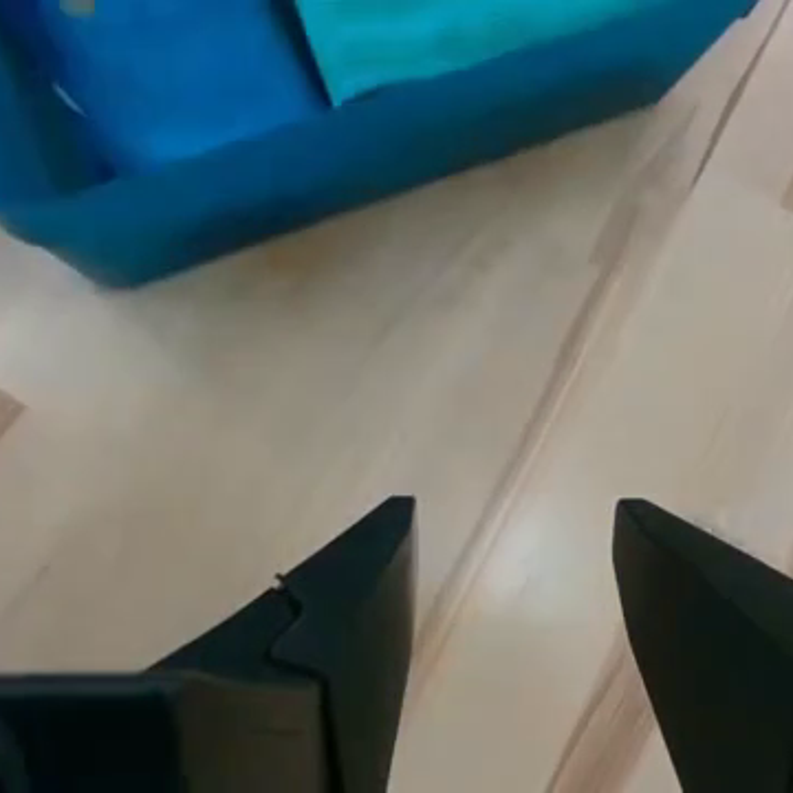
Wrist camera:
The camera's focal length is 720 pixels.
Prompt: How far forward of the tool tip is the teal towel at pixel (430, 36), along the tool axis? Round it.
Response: about 15 centimeters

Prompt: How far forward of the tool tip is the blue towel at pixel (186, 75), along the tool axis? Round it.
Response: about 18 centimeters

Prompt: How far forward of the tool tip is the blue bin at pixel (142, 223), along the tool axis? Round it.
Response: about 10 centimeters

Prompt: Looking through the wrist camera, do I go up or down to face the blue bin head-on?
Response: up

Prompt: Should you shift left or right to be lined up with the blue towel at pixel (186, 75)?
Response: left

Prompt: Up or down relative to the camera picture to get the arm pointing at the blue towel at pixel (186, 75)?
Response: up

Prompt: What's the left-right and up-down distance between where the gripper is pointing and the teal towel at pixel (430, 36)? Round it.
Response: left 2 centimeters, then up 9 centimeters

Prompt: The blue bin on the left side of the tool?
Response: yes

